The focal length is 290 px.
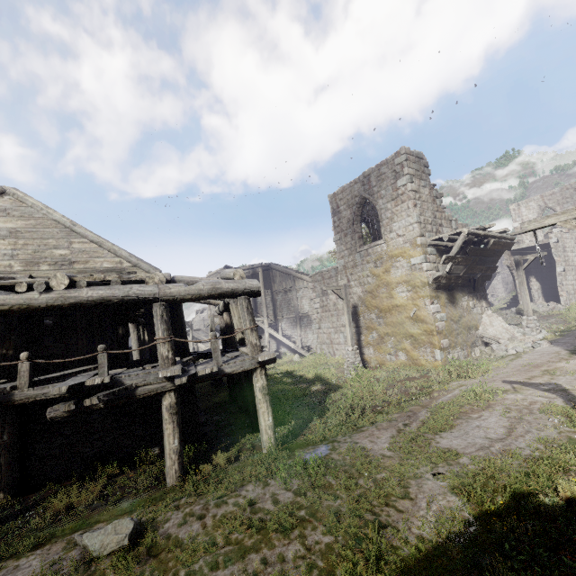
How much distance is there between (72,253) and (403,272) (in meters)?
14.3

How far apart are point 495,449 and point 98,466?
1029cm

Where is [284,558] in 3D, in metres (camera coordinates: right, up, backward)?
(-0.05, -3.91, -4.16)

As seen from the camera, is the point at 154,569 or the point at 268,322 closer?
the point at 154,569

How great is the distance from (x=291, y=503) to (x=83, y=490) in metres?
5.20

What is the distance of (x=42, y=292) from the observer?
23.3 feet

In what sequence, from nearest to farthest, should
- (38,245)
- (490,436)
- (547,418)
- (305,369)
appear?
1. (490,436)
2. (547,418)
3. (38,245)
4. (305,369)

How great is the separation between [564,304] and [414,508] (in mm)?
28354

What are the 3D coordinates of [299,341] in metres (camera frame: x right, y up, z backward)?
(1.07, -5.08, -27.30)

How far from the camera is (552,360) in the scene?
11680 millimetres

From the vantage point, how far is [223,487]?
20.2 feet

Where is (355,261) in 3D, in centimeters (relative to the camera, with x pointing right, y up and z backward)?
(422, 165, -1791)

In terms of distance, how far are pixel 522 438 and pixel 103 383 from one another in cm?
973

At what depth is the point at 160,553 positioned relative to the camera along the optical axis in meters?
4.60

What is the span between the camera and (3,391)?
6.20 meters

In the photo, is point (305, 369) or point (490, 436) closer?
point (490, 436)

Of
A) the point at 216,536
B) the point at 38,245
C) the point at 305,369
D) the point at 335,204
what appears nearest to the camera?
the point at 216,536

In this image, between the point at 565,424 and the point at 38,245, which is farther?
the point at 38,245

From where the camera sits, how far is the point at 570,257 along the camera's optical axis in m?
25.5

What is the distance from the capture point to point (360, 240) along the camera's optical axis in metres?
17.7

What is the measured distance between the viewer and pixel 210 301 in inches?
596

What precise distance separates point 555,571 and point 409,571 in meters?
1.70

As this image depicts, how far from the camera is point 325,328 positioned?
22578 mm
